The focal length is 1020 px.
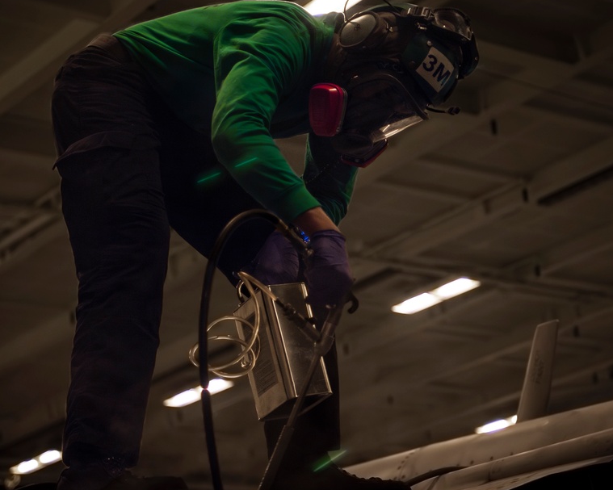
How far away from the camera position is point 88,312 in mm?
2571

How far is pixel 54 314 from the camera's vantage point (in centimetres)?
1489

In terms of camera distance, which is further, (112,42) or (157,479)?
(112,42)

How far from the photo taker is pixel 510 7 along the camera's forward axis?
366 inches

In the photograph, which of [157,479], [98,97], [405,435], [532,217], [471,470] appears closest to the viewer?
[157,479]

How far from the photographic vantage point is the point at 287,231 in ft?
8.18

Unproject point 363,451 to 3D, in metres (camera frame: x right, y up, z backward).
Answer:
(1.31, -4.74, -23.22)

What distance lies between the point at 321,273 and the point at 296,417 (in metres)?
0.36

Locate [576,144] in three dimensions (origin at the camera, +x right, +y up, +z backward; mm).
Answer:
(3140, 1175, -11817)

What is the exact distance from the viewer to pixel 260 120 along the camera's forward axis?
8.42 feet

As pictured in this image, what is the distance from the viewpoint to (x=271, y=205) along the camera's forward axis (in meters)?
2.54

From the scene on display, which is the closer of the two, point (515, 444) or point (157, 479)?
point (157, 479)

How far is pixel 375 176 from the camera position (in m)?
11.5

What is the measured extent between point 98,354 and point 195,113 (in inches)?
31.8

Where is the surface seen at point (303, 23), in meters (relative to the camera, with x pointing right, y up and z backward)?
(-0.01, 0.63, -2.91)

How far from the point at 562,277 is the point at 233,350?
18.1ft

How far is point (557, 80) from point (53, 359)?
9.97 m

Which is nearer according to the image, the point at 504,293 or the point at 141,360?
the point at 141,360

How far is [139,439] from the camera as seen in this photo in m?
2.48

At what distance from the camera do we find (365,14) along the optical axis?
2912 mm

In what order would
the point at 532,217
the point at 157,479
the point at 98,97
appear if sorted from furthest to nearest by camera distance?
1. the point at 532,217
2. the point at 98,97
3. the point at 157,479

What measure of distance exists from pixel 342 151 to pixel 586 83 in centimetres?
825

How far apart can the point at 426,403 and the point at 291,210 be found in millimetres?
18881
